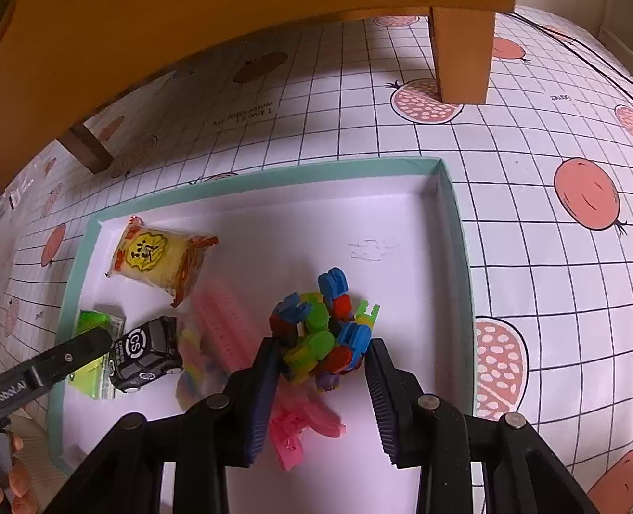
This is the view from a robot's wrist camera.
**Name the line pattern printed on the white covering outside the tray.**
a black grid

**I'd like the distance from the camera to the yellow snack bag at pixel (160, 256).**
16.9 centimetres

**Camera distance of the point at pixel (227, 328)?**
13.9 centimetres

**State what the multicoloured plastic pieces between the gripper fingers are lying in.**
a shallow white tray with a green rim

**Need the farther of the black toy car at pixel (146, 353) and the surface at (190, 436) from the camera.**
the black toy car at pixel (146, 353)

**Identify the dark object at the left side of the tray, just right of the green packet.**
a black toy car

**So how far is the yellow snack bag at pixel (160, 256) from the point at pixel (227, 328)?**
7.2 centimetres

